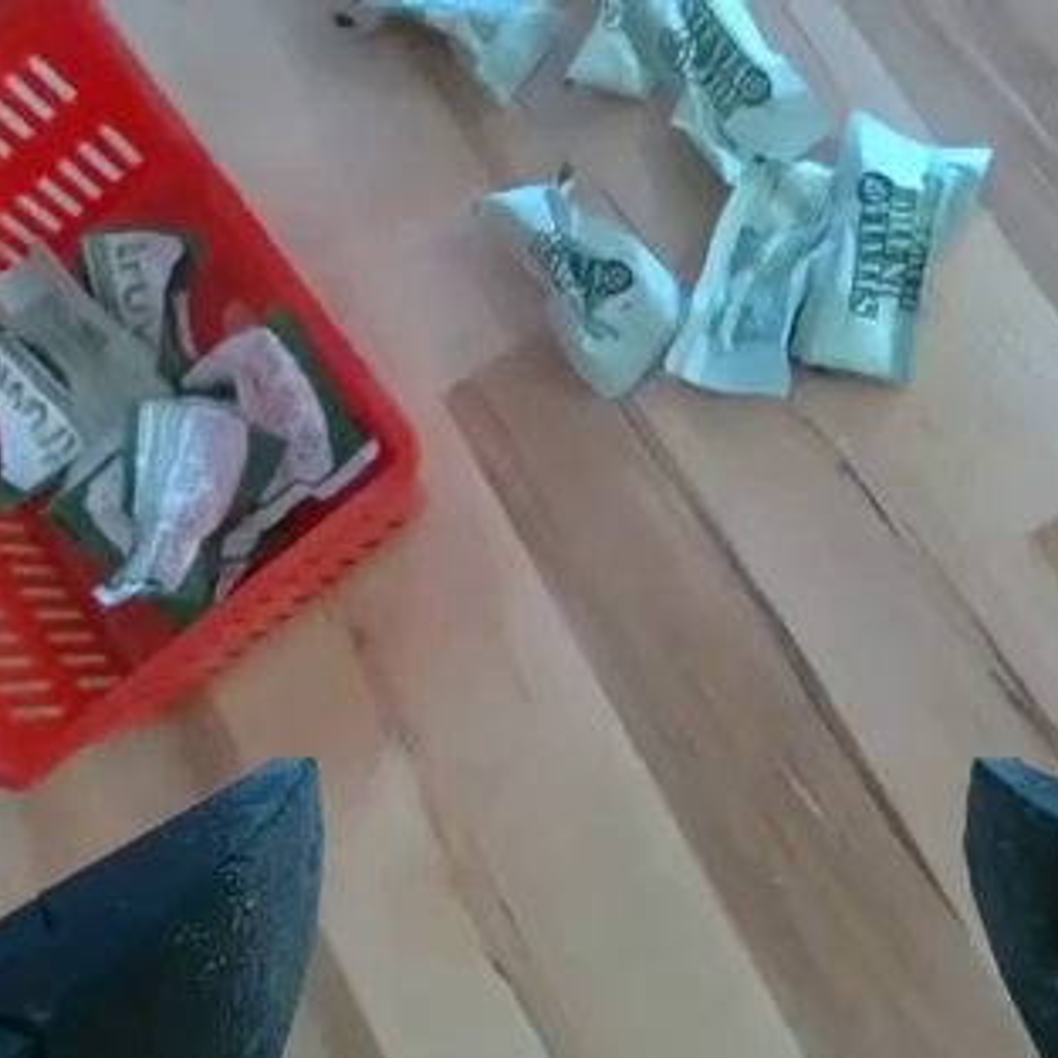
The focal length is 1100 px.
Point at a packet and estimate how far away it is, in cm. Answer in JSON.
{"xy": [910, 184], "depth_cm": 25.0}
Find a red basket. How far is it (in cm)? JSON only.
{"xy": [32, 147], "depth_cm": 27.1}
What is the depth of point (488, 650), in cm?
26.4
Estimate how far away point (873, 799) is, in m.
0.24
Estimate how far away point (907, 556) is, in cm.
24.8
